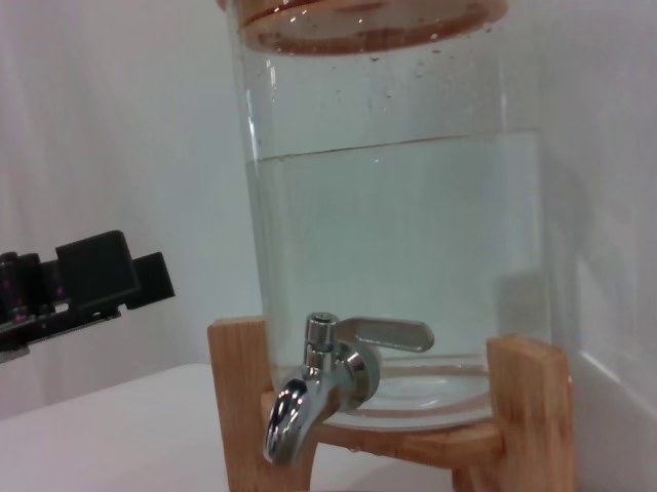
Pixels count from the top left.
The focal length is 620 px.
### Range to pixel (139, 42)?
29.8 inches.

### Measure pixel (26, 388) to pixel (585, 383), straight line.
45.3 inches.

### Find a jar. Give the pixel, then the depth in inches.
(390, 205), 11.1 inches

